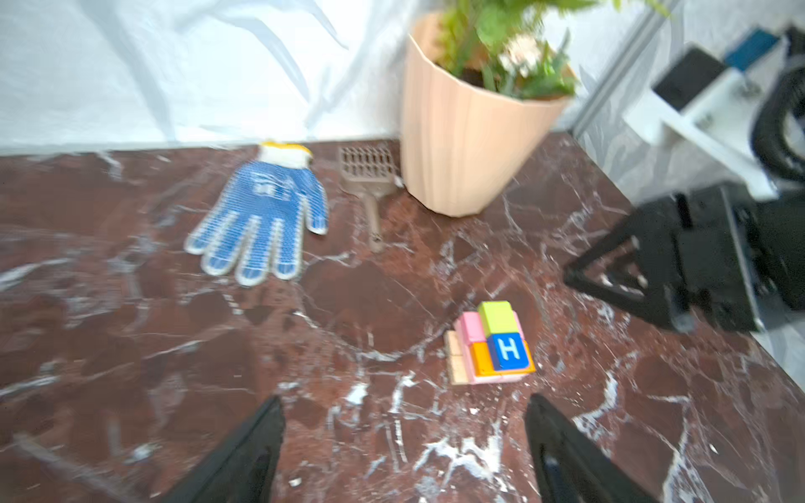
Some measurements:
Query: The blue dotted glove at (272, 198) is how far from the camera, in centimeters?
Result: The depth is 37.9 centimeters.
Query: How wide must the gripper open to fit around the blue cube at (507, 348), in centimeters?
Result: Just about 3.5 centimeters.
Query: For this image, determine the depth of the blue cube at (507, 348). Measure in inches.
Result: Approximately 10.4 inches.
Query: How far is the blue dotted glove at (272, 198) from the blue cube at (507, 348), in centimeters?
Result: It comes to 33.2 centimeters.
